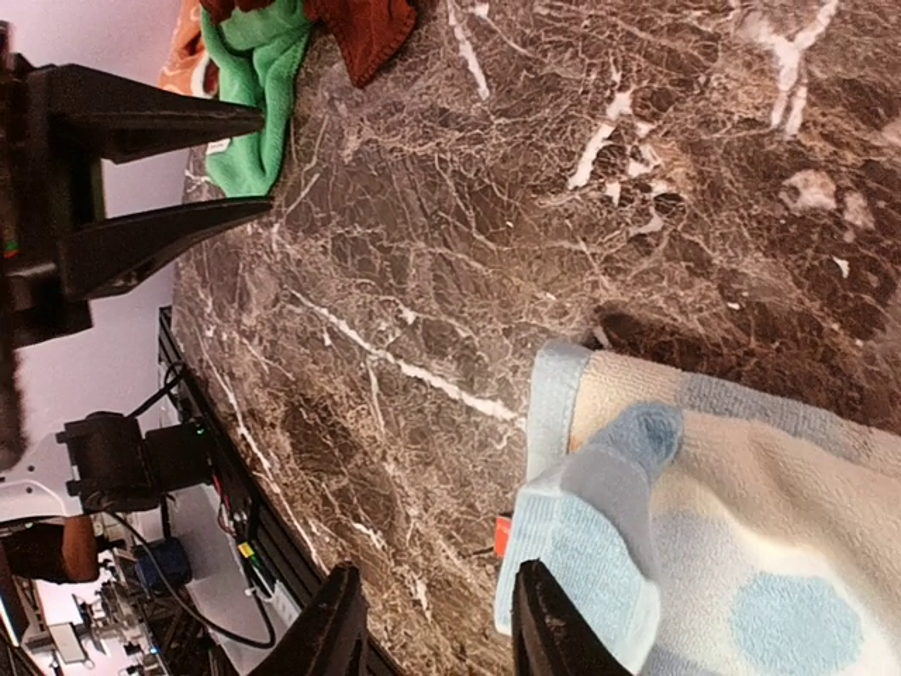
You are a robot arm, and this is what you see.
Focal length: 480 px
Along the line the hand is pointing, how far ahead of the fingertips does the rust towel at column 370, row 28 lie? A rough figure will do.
18 cm
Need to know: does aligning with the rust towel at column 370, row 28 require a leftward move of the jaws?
yes
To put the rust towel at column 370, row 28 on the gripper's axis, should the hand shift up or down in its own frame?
up
